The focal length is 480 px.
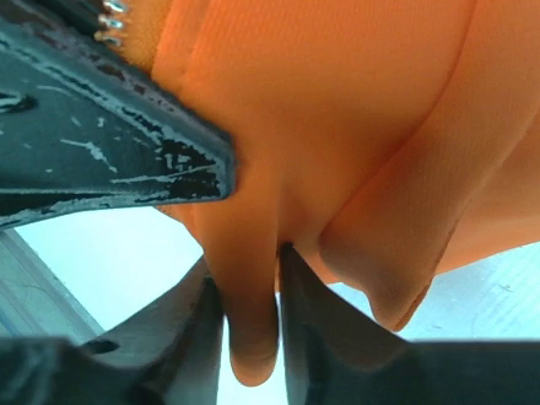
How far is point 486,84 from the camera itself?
0.102 meters

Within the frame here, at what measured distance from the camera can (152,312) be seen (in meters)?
0.093

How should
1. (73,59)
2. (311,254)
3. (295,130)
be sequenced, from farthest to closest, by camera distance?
(311,254) > (295,130) > (73,59)

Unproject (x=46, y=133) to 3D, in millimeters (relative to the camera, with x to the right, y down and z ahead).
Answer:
(-37, -11, 77)

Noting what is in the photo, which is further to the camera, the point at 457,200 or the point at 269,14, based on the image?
the point at 457,200

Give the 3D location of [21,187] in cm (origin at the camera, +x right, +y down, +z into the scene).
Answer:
(-4.5, -0.3, 8.5)

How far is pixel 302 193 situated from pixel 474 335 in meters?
0.152

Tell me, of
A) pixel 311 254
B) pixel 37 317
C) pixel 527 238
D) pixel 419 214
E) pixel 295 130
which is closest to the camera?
pixel 295 130

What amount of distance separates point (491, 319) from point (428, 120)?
0.483 ft

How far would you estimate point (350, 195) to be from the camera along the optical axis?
0.122 meters

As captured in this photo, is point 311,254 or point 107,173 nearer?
point 107,173

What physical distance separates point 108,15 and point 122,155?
0.90 inches

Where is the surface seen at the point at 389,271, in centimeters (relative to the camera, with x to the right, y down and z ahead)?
(3.2, 1.8, 12.8)

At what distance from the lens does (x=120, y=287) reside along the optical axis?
0.294 metres

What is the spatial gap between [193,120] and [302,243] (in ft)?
0.203

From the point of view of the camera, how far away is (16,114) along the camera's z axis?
0.074 m

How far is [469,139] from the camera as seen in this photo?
0.107 m

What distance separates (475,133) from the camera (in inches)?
4.17

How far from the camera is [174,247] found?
0.917ft

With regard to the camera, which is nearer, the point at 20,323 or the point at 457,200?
the point at 457,200

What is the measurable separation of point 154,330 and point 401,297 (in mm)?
77

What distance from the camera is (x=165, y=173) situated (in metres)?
0.086
